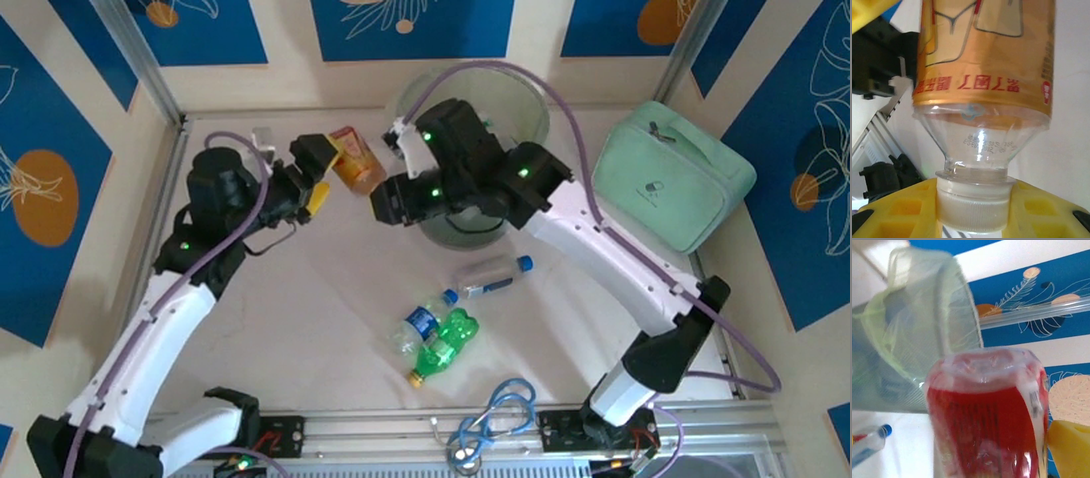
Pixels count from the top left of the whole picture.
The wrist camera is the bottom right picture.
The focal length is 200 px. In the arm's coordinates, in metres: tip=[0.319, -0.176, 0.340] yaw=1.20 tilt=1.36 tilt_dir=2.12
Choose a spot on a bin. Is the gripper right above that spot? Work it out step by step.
Bin: pixel (900, 354)
Spot straight below the gripper: (948, 431)
Gap right in the image ≈ 0.090 m, after correcting for the viewing angle (in raw pixels, the point is left of the landing spot)
Gap up in the image ≈ 0.103 m
Image right, in the arm's axes = (cos(yaw), sin(yaw)) = (cos(1.20), sin(1.20)) = (0.362, 0.932)
Image up, in the arm's axes = (-sin(yaw), cos(yaw)) = (-0.932, 0.362)
Move = gap right × image right + gap up × image up = 0.090 × (0.362, 0.932) + 0.103 × (-0.932, 0.362) = (-0.063, 0.121) m
Target = tip + move = (0.319, -0.176) + (-0.063, 0.121) = (0.256, -0.055) m
Length of the move = √((-0.063)² + 0.121²) = 0.136 m
Lined up (within 0.02 m)? 0.136 ≥ 0.02, so no
